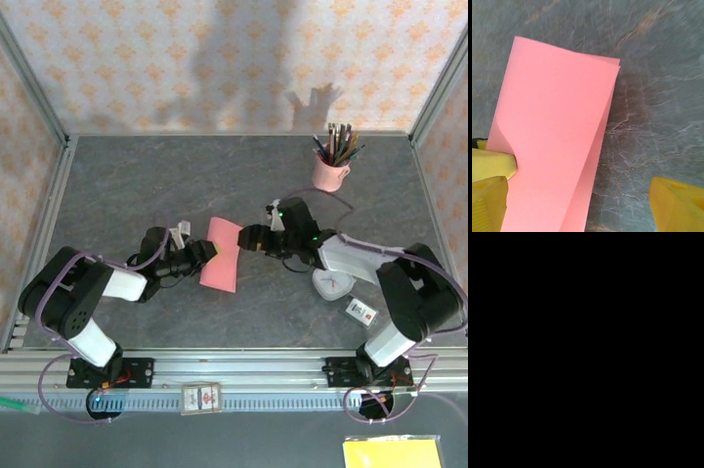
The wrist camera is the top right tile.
Prompt: On which side, left or right, of the fingers is the folded paper near (552,140)?
Response: Compared with the jaws, the folded paper near (552,140) is off to the left.

Prompt: How much more forward travel do the fingers need to be level with the folded paper near (552,140)? [centimeters]
Response: Measured along the approach axis, the fingertips are short of the folded paper near (552,140) by 4.8 centimeters.

